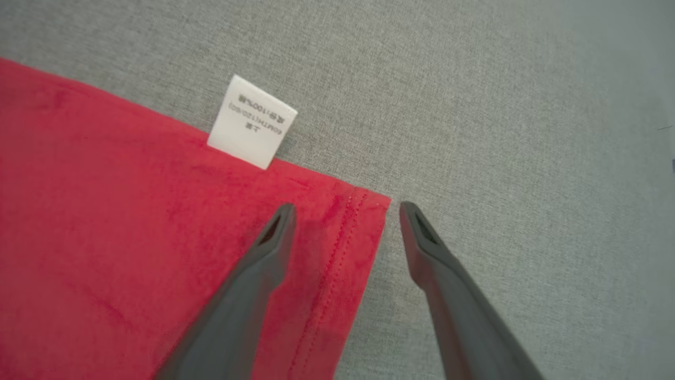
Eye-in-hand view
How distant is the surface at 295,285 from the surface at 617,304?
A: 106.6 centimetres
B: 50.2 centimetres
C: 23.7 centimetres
C
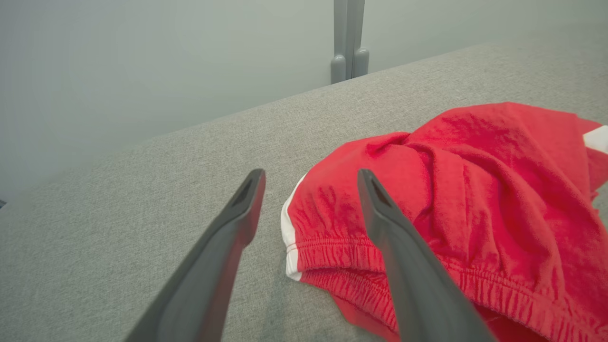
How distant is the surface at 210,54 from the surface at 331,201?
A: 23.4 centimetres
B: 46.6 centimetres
B
